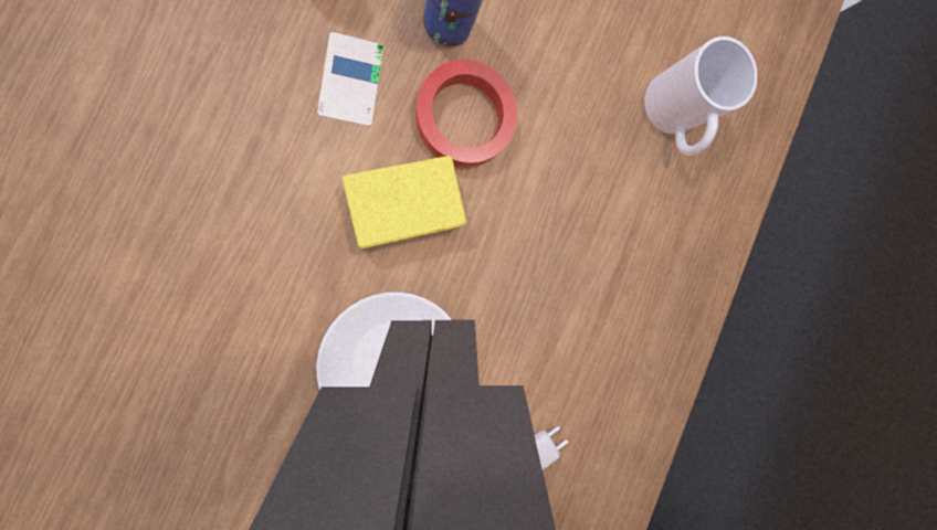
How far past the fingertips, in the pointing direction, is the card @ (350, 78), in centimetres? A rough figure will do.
34 cm

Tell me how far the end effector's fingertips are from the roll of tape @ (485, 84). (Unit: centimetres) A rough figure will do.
37 cm

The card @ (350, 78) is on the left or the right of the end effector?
left

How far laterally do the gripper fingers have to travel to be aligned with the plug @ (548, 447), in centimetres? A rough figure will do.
right 10 cm

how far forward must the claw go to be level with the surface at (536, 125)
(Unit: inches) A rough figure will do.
14 in

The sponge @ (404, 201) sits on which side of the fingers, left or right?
left

